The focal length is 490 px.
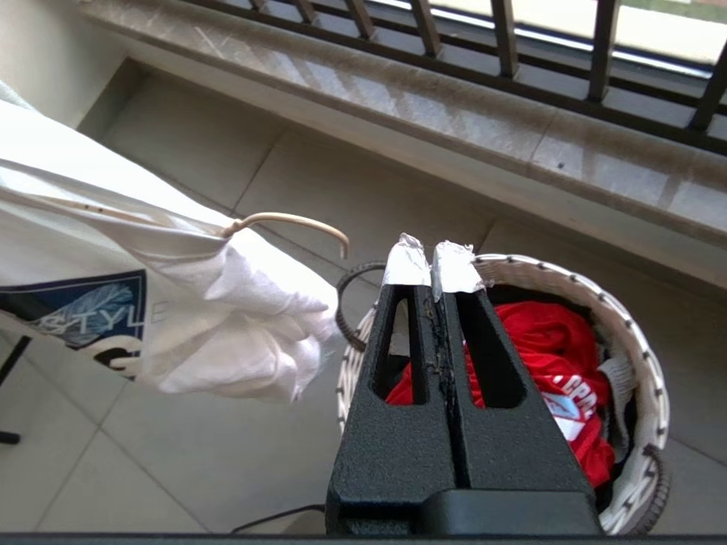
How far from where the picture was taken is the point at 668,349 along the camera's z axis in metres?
0.82

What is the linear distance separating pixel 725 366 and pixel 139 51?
1.59 meters

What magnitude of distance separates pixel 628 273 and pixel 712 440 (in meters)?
0.31

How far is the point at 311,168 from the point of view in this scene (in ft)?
4.02

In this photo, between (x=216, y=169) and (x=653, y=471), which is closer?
(x=653, y=471)

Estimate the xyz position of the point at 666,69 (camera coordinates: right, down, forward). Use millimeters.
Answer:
(394, -265, 616)

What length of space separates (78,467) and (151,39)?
1.03m

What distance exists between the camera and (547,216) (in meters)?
0.87

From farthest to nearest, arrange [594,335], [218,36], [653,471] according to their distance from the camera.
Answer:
[218,36], [594,335], [653,471]

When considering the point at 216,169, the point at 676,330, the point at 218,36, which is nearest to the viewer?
the point at 676,330

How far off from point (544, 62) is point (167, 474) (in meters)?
1.09

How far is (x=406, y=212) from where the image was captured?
109.1cm

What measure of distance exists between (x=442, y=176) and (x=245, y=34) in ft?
1.67

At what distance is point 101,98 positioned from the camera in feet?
4.80

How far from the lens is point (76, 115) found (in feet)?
4.65

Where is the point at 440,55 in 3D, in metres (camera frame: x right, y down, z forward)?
(0.119, -0.332, 0.747)

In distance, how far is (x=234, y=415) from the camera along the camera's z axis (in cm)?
108.5

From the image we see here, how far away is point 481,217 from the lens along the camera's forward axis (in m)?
1.02

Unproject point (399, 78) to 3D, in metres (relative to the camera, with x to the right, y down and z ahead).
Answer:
(0.063, -0.334, 0.843)

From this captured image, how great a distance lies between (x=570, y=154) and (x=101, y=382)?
46.60 inches

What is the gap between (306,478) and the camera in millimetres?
982

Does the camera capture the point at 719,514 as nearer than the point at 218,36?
Yes

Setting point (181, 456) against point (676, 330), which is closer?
point (676, 330)
